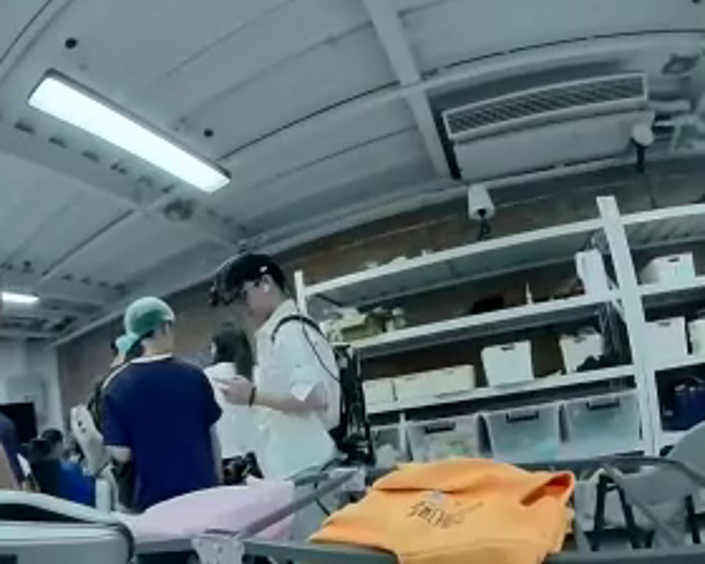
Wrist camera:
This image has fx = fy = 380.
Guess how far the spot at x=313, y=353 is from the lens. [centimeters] 126.8 centimeters
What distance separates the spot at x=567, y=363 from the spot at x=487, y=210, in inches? 41.2 inches
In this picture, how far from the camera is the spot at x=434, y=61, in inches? 86.0 inches
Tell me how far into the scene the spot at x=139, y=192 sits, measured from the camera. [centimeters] 270.4 centimeters
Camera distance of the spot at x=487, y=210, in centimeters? 231.2 centimeters
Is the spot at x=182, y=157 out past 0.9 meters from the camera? yes
